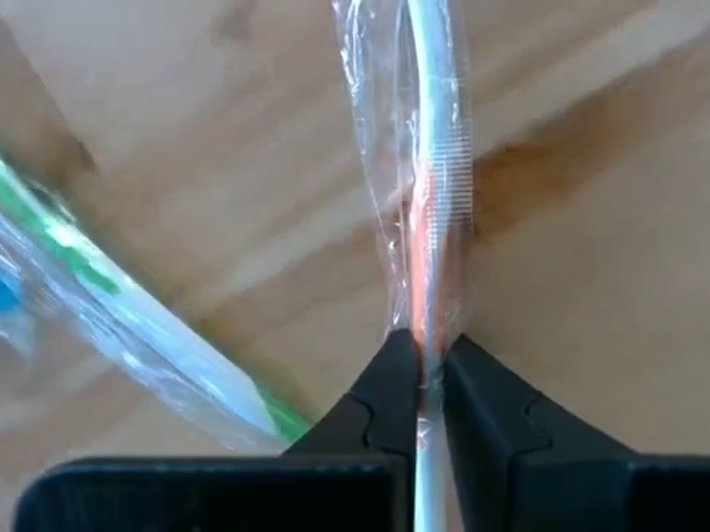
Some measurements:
The picture puts the spot at pixel (484,107) at a depth of 8.5cm.
Looking at the spot at pixel (586,297) and the spot at pixel (86,451), what sits nearer the lens is the spot at pixel (586,297).
The distance between the camera and the spot at pixel (249,152) comes out to 9.8cm.
The spot at pixel (309,235) has a depth from the camera of 9.9cm.
The spot at pixel (61,300) lies at roughly 11.7cm from the camera.
The z-distance from the camera to the spot at pixel (361,229) is 9.6cm.
As the crow flies, the spot at pixel (361,229) to the spot at pixel (86,451) is 9.7cm.
The estimated distance from the spot at pixel (586,297) to the spot at pixel (61,300) is 11.7cm.
